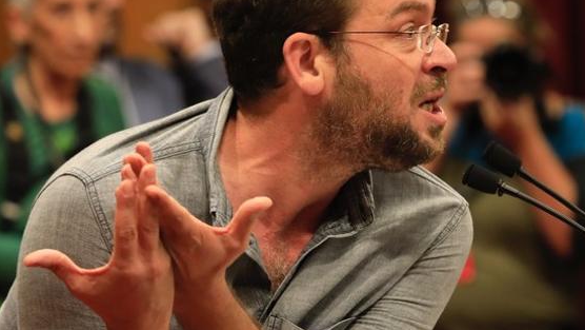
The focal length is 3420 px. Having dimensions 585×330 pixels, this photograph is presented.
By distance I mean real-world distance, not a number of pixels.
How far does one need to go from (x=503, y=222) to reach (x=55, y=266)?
4.34 m

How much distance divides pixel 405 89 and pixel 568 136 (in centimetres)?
379

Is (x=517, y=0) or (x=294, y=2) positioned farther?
(x=517, y=0)

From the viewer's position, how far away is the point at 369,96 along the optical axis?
13.0ft

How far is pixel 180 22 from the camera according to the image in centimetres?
939

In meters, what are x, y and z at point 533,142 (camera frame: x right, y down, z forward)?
(0.53, -0.05, 7.44)

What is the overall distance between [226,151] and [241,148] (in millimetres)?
18

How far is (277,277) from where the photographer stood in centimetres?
403

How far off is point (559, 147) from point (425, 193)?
352 cm

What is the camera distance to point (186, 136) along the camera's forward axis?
400cm

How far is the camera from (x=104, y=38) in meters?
8.86

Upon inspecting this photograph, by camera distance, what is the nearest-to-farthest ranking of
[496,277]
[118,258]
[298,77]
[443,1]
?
[118,258]
[298,77]
[496,277]
[443,1]

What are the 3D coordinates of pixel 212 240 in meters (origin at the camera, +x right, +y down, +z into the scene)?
(-0.08, 0.07, 3.31)

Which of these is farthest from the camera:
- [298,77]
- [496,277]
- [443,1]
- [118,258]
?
[443,1]

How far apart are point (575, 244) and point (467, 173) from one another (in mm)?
3626

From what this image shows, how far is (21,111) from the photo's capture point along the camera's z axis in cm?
757

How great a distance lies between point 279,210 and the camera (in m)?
4.05

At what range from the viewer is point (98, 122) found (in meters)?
7.72

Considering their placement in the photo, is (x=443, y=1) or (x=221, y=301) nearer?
(x=221, y=301)

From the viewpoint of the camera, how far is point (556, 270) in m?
7.52

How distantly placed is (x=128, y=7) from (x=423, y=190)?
6.87 metres

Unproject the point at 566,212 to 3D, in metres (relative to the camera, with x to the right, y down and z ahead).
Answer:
(0.59, 0.10, 7.35)

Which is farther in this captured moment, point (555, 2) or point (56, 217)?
point (555, 2)
